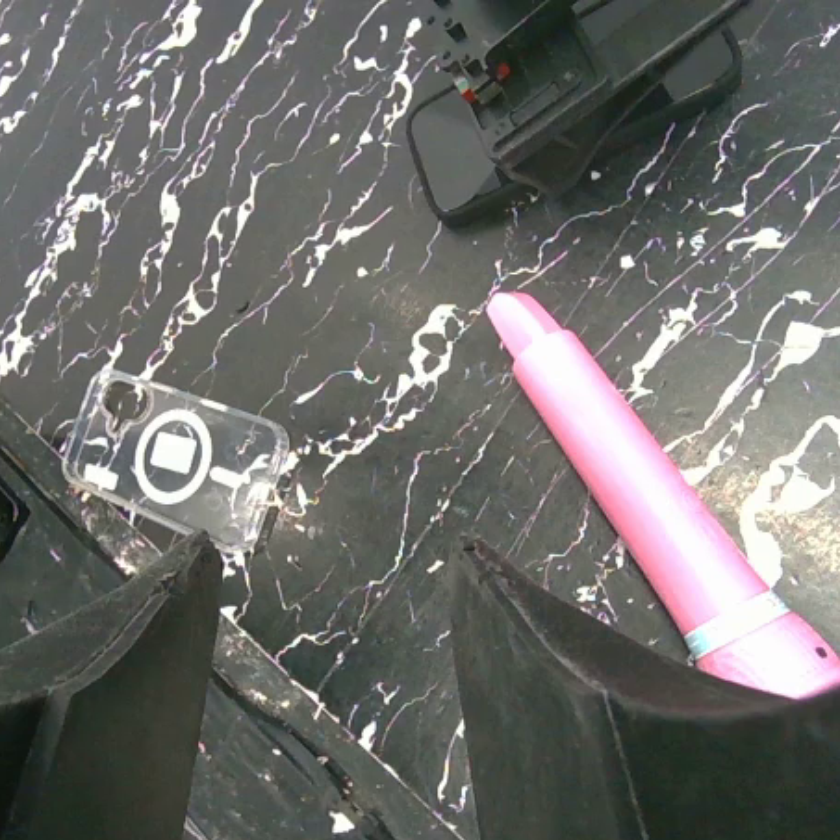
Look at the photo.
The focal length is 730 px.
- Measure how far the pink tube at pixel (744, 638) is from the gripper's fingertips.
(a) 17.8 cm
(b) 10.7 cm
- a
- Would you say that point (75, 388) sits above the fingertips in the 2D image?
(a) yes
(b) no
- a
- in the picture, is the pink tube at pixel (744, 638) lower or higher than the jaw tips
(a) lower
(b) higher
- a
